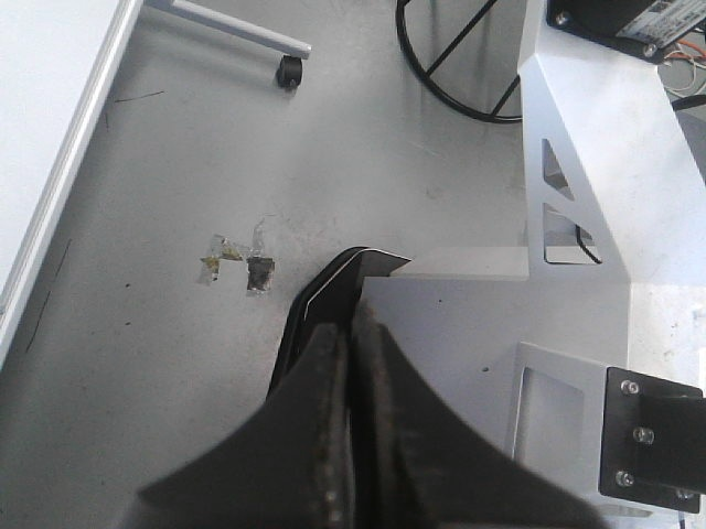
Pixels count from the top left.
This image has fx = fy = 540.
How much farther from the camera is the spot at (298, 243) than the spot at (51, 411) in millimetres? Roughly 178 mm farther from the camera.
What is the distance between the camera and the spot at (544, 166) in millimetres? Close to 446 mm.
Work out which of the spot at (658, 119) and the spot at (274, 344) is closer to the camera. the spot at (658, 119)
For this image, determine the depth of the spot at (182, 123). I need it in millimetres. Its depth is about 1062 mm.
